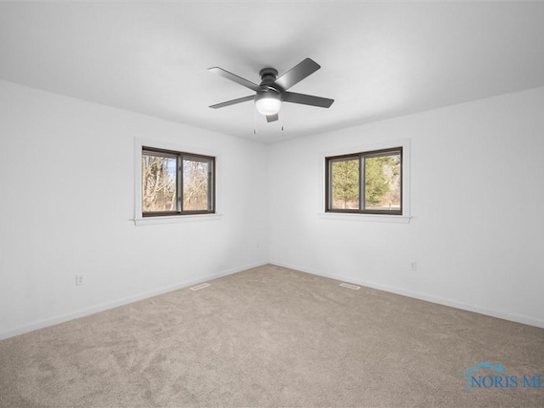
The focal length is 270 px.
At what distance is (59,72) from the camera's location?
92.6 inches

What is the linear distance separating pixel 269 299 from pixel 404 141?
9.06 ft

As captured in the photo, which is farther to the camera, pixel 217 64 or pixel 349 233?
pixel 349 233

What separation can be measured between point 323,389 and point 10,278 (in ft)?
9.73

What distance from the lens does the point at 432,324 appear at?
2.90m

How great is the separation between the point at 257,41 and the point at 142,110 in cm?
209

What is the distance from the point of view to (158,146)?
146 inches

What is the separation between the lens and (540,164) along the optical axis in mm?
2912

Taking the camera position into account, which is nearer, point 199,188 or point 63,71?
point 63,71

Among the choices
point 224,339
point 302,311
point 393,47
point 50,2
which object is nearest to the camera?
point 50,2

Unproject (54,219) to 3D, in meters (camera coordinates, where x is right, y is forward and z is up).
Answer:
(-2.29, 2.80, -0.16)

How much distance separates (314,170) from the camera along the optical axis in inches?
187

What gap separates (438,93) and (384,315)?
97.6 inches

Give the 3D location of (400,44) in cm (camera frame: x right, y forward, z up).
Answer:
(94, 206, 117)

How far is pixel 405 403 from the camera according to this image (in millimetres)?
1779

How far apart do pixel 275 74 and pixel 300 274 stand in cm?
334

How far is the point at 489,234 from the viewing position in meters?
3.19

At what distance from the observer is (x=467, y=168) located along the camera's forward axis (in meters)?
3.31

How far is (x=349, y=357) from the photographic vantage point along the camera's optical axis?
2269 millimetres

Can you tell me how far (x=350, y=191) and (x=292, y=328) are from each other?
2.47 m

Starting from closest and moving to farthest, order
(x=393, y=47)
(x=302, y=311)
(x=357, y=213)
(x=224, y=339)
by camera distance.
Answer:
(x=393, y=47) → (x=224, y=339) → (x=302, y=311) → (x=357, y=213)

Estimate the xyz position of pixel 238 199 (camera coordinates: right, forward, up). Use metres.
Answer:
(-0.60, 4.88, 0.08)

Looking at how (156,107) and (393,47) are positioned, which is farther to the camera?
(156,107)
